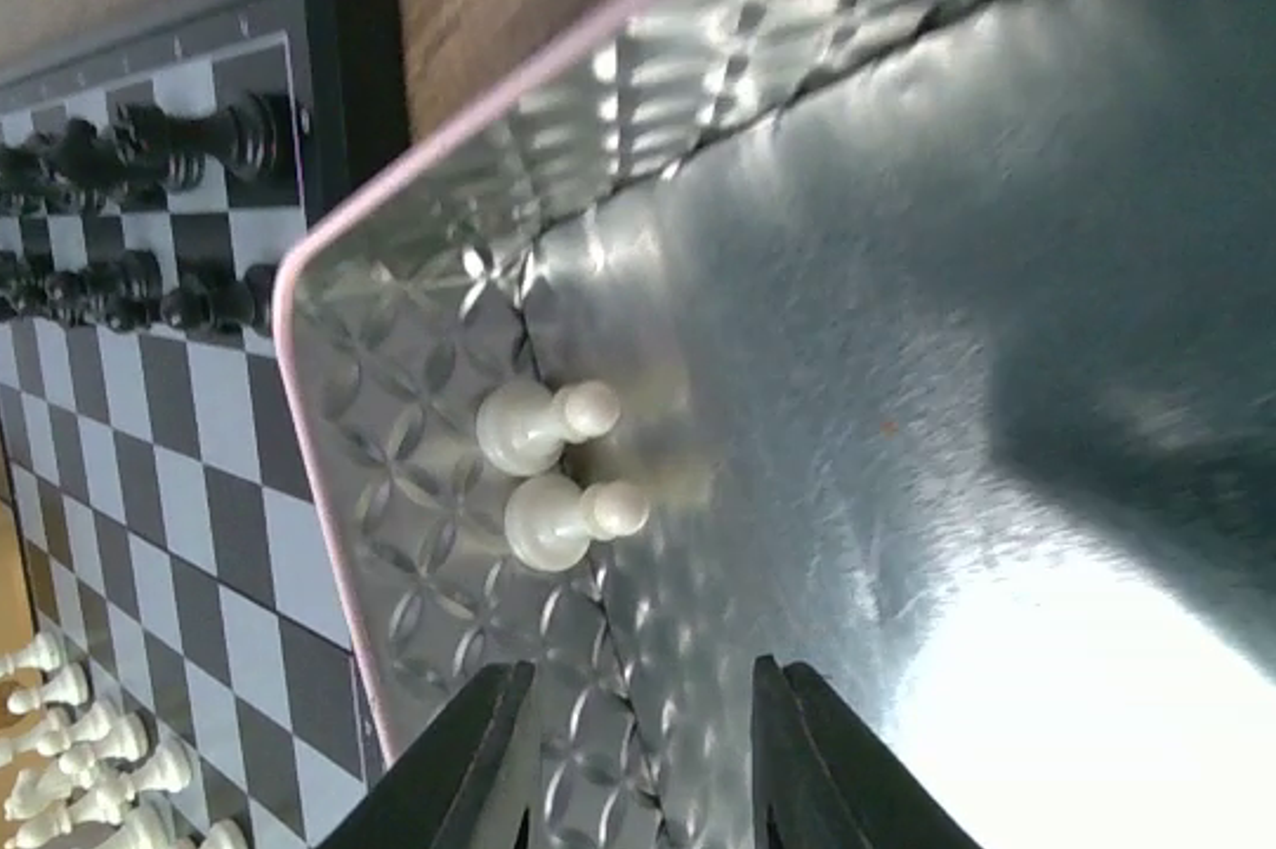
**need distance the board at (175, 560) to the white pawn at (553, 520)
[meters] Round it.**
As the crow flies, the board at (175, 560) to the white pawn at (553, 520) is 0.16 m.

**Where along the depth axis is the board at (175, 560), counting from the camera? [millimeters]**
The distance from the camera to the board at (175, 560) is 259 mm.

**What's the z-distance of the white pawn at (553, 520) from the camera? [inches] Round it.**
The distance from the camera to the white pawn at (553, 520) is 6 in.

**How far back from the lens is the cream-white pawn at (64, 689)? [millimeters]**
The range from the camera to the cream-white pawn at (64, 689) is 345 mm.

